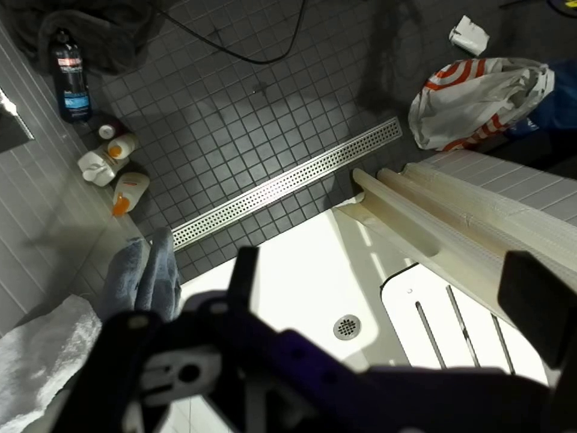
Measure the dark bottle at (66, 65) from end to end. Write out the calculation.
Physical size ≈ 22.1 cm
Edges: (59, 30), (78, 121)
Size in pixels = √((78 − 59)² + (121 − 30)²) = 93 px
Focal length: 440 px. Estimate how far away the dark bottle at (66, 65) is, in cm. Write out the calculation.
Depth = focal length × physical size ÷ size in pixels = 440 × 22.1 ÷ 93 = 104.6 cm
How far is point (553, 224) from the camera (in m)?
0.860
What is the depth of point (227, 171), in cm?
136.7
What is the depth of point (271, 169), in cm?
139.4
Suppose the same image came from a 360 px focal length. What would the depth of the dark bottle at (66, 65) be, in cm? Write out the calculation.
Depth = focal length × physical size ÷ size in pixels = 360 × 22.1 ÷ 93 = 85.5 cm
